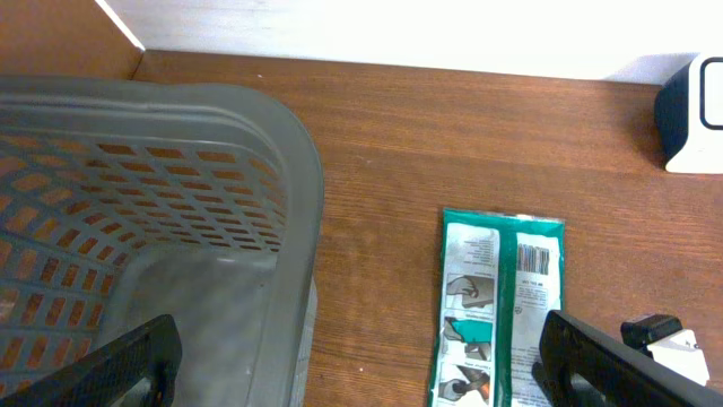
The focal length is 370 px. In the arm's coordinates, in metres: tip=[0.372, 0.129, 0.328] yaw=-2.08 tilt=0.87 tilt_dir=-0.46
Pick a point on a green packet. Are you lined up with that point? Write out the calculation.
Green packet: at (503, 249)
Going straight down, the gripper lands at: (381, 356)
Error right in the image ≈ 0.144 m
Error up in the image ≈ 0.116 m
Image right, in the arm's axes = (cos(yaw), sin(yaw)) = (cos(-2.08), sin(-2.08)) = (-0.487, -0.873)
Image up, in the arm's axes = (-sin(yaw), cos(yaw)) = (0.873, -0.487)
Move = error right * image right + error up * image up = 0.144 * (-0.487, -0.873) + 0.116 * (0.873, -0.487) = (0.031, -0.182) m
Target = tip + move = (0.372, 0.129) + (0.031, -0.182) = (0.403, -0.053) m
Length of the move = sqrt(0.031^2 + (-0.182)^2) = 0.185 m
Lined up (within 0.02 m)? 0.185 >= 0.02, so no
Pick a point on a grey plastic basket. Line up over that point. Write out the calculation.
Grey plastic basket: at (162, 193)
Going straight down, the gripper lands at: (381, 356)
Error right in the image ≈ -0.184 m
Error up in the image ≈ 0.127 m
Image right, in the arm's axes = (cos(yaw), sin(yaw)) = (cos(-2.08), sin(-2.08)) = (-0.487, -0.873)
Image up, in the arm's axes = (-sin(yaw), cos(yaw)) = (0.873, -0.487)
Move = error right * image right + error up * image up = -0.184 * (-0.487, -0.873) + 0.127 * (0.873, -0.487) = (0.200, 0.099) m
Target = tip + move = (0.372, 0.129) + (0.200, 0.099) = (0.572, 0.228) m
Length of the move = sqrt(0.200^2 + 0.099^2) = 0.223 m
Already lined up (within 0.02 m)? 0.223 >= 0.02, so no
